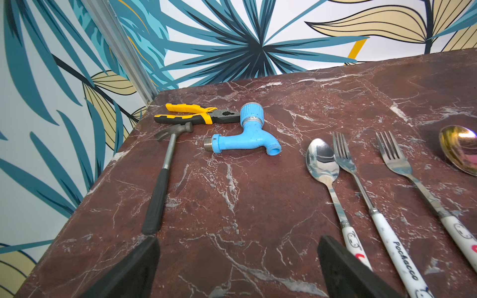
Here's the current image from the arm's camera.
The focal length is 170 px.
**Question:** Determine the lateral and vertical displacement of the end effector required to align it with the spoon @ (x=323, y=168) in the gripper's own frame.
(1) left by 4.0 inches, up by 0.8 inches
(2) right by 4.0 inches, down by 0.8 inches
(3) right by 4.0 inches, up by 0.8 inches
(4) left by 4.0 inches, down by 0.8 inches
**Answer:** 2

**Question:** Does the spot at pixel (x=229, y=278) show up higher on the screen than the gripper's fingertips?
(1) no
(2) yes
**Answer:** 1

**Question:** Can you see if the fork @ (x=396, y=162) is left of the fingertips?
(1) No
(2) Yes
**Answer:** 1

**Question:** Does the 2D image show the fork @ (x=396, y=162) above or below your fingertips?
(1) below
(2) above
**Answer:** 2

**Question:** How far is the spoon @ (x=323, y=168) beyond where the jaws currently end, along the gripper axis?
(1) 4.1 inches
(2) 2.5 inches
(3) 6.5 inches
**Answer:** 1

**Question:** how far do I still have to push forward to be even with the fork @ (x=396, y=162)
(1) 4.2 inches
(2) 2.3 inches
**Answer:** 1

